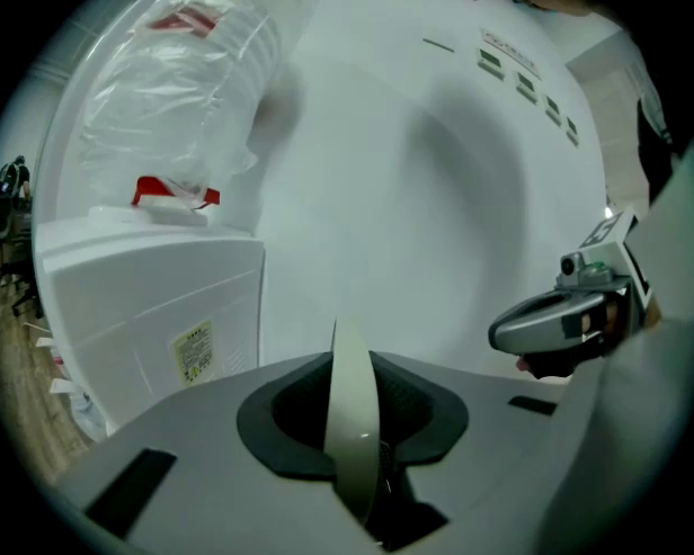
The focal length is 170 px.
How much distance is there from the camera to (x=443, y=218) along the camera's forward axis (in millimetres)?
262

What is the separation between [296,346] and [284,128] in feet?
1.327

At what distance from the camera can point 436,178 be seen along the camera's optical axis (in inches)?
9.73

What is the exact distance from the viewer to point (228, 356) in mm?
208

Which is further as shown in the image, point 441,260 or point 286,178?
point 441,260

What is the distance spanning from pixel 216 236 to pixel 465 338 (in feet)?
1.528

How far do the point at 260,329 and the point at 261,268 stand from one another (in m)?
0.124

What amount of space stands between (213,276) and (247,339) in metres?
0.154

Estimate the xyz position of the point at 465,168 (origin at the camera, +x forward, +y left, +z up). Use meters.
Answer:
(0.240, -0.217, 0.200)

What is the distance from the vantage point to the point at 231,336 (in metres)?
0.213

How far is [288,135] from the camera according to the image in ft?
0.761

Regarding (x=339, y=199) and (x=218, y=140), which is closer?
(x=218, y=140)

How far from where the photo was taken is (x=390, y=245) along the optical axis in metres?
0.273

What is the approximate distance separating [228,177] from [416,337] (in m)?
0.406

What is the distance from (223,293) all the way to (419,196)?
0.323 metres

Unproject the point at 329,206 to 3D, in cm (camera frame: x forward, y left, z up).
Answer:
(26.0, 2.8, 11.4)

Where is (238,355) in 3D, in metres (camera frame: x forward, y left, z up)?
(0.238, 0.178, -0.128)

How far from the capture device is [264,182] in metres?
0.250

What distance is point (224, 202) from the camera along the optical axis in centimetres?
25.5

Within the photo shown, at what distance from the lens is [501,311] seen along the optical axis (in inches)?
11.87

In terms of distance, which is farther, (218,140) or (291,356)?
(291,356)
